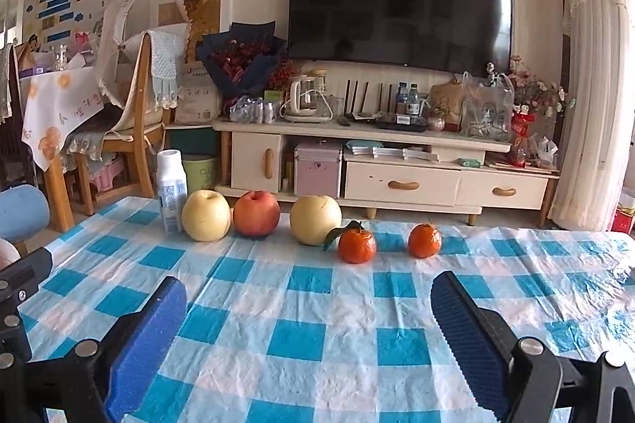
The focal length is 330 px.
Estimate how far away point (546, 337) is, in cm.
29.3
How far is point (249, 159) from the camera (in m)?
1.573
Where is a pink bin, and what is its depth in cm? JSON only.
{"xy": [317, 160], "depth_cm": 150.2}
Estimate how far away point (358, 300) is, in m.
0.389
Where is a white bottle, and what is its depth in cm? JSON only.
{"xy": [170, 170], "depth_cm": 49.2}
